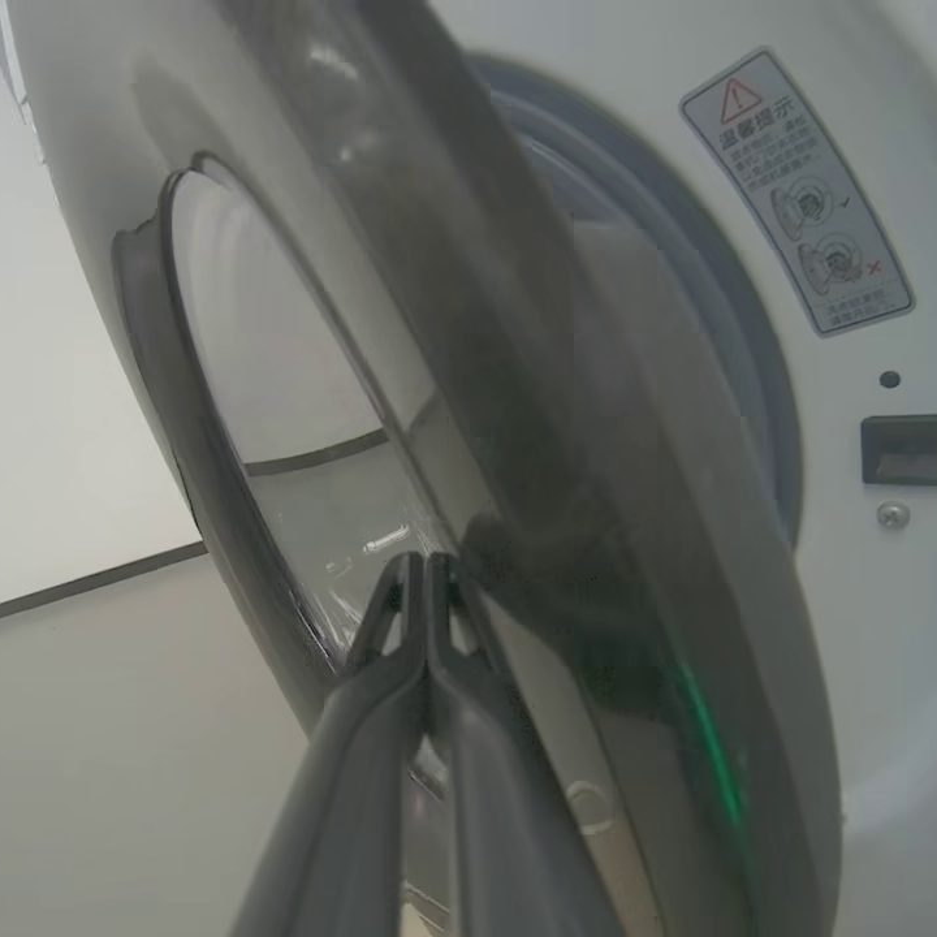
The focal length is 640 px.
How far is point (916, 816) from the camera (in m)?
0.219
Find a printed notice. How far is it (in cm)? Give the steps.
Pixel: (756, 125)
Endpoints: (724, 74), (877, 320)
Apparent size = sqrt((877 - 724)^2 + (320 - 74)^2) = 290 px
True size: about 7.8 cm
Depth = focal length * true size / apparent size = 640 * 7.8 / 290 = 17.2 cm
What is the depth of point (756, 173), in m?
0.174
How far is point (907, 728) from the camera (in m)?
0.216
